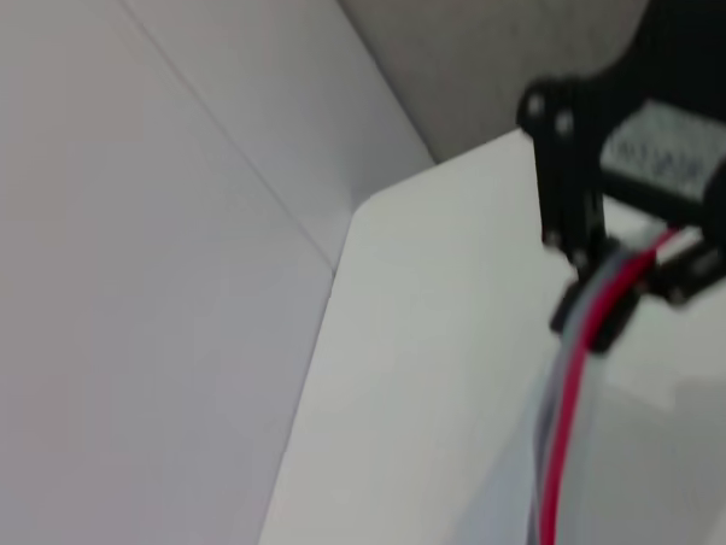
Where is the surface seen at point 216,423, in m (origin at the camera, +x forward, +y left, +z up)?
(0.486, 0.097, -0.100)

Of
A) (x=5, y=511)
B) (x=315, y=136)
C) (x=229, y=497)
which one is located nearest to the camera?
(x=5, y=511)

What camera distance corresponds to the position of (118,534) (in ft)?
1.309

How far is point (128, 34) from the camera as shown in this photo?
1.663 feet

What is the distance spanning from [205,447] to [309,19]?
0.480 metres

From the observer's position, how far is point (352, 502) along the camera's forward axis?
0.455 m

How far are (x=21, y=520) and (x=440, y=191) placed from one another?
0.409 meters

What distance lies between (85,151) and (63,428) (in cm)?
16.6

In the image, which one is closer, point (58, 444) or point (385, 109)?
point (58, 444)

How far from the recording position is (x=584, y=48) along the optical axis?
850mm

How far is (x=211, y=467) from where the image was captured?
0.472 m

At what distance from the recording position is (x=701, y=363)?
374 millimetres

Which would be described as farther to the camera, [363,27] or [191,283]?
[363,27]

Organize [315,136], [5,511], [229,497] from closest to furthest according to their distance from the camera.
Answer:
[5,511] → [229,497] → [315,136]

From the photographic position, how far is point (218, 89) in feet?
1.909

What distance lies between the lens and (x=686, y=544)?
1.039 feet

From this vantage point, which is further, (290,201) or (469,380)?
(290,201)

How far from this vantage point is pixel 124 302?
0.443 meters

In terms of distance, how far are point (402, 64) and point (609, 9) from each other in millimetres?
240

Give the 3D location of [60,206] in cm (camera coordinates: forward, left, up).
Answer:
(41.9, 17.1, 3.7)

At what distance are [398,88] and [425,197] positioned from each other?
323mm

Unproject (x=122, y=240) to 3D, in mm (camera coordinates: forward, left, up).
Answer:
(453, 148, 20)
